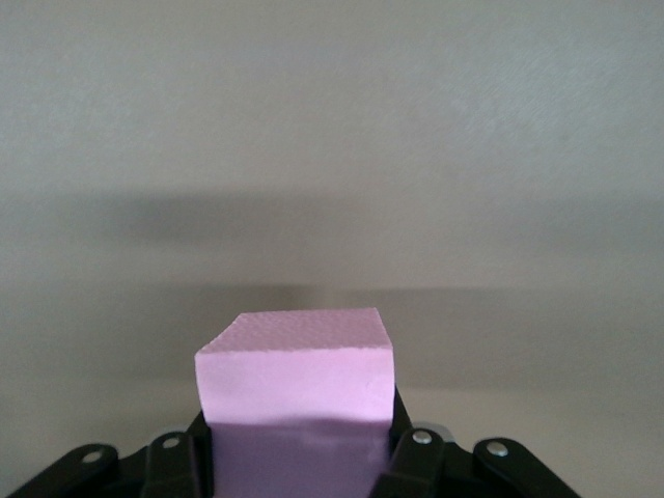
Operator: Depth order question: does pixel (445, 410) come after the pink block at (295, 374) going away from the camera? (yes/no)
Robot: yes
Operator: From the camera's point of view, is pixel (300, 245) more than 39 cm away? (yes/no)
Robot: no
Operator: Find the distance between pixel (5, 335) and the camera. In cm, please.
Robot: 26.5 cm from the camera.
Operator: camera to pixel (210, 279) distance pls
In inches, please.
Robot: Close to 9.9 in.
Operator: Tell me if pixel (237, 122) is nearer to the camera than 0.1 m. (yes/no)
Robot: no
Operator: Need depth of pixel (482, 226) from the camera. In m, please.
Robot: It's about 0.235 m away.
